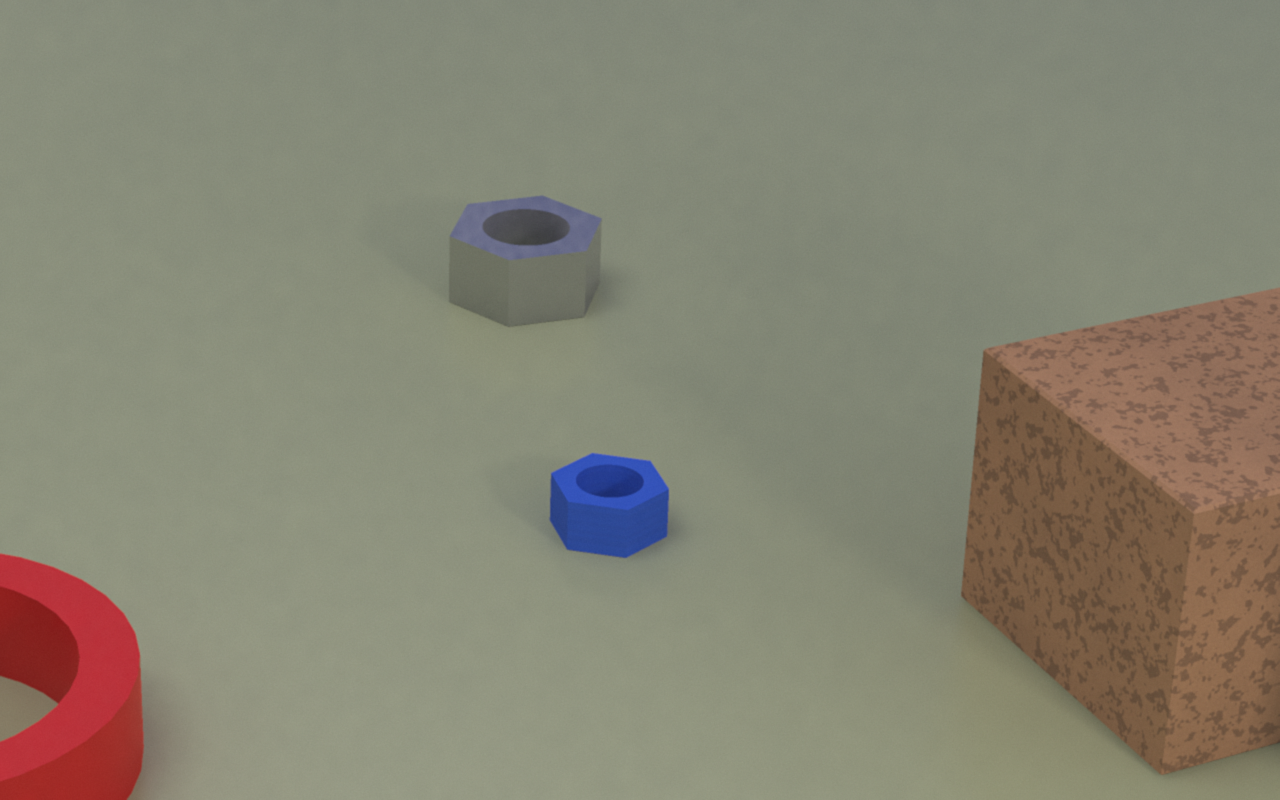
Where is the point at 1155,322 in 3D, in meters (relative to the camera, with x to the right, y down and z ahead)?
(0.120, -0.018, 0.790)

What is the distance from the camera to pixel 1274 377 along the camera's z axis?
30.18 inches

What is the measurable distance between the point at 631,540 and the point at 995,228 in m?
0.226

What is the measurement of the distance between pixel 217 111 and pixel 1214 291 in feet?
1.033

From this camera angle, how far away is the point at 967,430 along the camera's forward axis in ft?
2.897

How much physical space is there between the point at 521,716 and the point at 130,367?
197 mm

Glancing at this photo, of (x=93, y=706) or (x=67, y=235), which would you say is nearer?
(x=93, y=706)

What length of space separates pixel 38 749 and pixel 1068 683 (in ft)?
0.767

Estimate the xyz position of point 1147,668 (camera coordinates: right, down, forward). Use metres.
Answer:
(0.111, 0.059, 0.738)

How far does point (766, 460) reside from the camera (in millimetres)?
865

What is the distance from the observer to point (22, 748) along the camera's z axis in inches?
27.29

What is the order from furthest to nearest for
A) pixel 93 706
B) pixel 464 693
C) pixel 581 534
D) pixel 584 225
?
pixel 584 225 > pixel 581 534 > pixel 464 693 > pixel 93 706

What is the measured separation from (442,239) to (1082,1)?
0.298 m

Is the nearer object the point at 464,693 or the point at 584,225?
the point at 464,693

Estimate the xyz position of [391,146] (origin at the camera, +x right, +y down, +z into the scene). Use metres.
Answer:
(-0.076, -0.078, 1.035)

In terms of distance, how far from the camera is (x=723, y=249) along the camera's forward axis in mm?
977

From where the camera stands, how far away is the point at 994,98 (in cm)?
108.6

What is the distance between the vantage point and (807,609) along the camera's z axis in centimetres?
80.0

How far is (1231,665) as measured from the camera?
2.415 ft

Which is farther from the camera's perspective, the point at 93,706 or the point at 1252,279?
the point at 1252,279

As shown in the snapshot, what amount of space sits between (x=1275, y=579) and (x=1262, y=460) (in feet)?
0.085

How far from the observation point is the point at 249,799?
0.722 meters

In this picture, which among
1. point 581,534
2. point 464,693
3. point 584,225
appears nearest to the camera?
point 464,693
